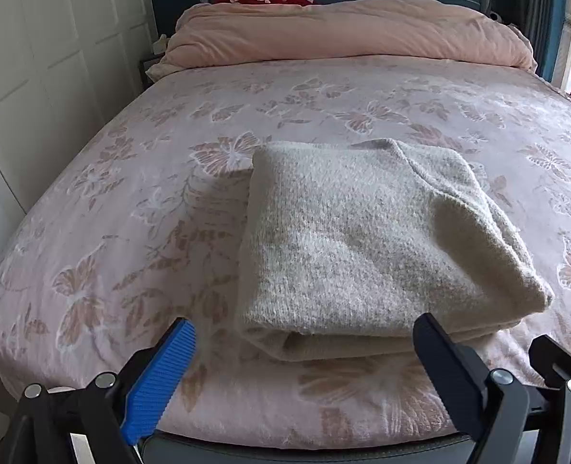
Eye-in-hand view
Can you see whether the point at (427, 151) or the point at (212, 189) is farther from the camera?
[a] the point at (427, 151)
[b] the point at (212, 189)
b
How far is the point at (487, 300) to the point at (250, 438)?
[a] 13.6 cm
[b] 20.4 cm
b
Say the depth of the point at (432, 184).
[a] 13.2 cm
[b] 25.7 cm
b
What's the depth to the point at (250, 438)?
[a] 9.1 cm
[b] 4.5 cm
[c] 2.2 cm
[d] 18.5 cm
d
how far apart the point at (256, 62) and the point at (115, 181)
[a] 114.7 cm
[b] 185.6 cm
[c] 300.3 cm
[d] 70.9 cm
d
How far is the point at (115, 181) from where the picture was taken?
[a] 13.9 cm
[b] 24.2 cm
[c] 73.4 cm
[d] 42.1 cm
d
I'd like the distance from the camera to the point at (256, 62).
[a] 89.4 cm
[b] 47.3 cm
a
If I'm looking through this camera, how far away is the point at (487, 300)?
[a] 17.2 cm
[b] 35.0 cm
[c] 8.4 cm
a
